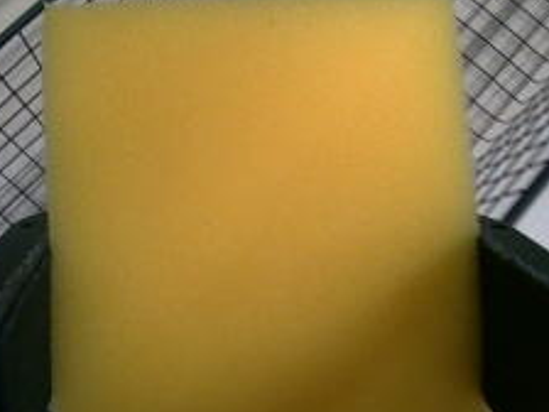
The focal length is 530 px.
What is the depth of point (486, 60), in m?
0.25
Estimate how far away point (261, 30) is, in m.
0.08
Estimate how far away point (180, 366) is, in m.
0.08
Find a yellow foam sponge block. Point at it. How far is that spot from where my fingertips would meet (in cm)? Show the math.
Where the fingertips would meet: pixel (256, 236), depth ≈ 11.2 cm
Yellow foam sponge block: pixel (261, 163), depth ≈ 8.0 cm
Forward = object depth - fingertip depth = 8.0 - 11.2 = -3.2 cm
Right of the fingertips ≈ -0.2 cm
Down from the fingertips ≈ -1.3 cm
Total distance = sqrt(forward^2 + right^2 + down^2) = sqrt((-3.2)^2 + (-0.2)^2 + (-1.3)^2) = 3.5 cm
